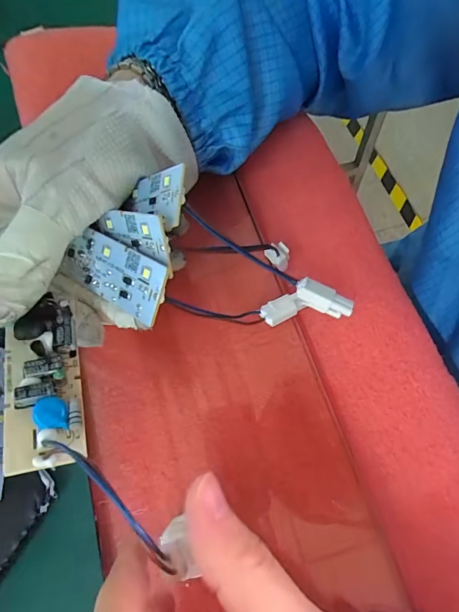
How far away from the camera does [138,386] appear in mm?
187

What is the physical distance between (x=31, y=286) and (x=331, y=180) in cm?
19.4

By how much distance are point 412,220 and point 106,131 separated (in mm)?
1175

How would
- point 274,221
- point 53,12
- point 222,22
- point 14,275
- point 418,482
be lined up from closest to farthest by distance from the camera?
1. point 14,275
2. point 418,482
3. point 222,22
4. point 274,221
5. point 53,12

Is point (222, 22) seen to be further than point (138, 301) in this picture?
Yes

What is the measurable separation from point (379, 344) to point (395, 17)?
0.621 feet

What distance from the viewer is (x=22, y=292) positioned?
13.3cm

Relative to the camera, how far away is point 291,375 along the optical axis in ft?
0.612

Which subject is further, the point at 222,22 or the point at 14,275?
the point at 222,22

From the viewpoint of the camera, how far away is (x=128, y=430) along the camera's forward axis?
0.584 feet

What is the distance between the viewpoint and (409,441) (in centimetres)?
17.1

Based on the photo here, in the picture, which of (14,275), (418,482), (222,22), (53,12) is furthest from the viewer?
(53,12)

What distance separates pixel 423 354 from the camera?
19.5 centimetres

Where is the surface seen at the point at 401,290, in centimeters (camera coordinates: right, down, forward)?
(9.9, -0.7, 21.4)

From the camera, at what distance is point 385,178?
4.037 ft

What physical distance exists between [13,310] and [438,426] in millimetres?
190

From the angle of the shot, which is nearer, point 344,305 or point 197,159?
point 344,305

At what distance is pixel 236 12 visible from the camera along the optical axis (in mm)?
195

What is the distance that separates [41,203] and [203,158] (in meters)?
0.098

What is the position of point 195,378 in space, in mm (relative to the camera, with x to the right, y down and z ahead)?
(-17, 38, 188)

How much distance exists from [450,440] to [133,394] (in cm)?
15.6

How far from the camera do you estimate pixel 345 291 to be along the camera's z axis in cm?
20.9

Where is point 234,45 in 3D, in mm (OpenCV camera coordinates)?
(3, -127, 198)
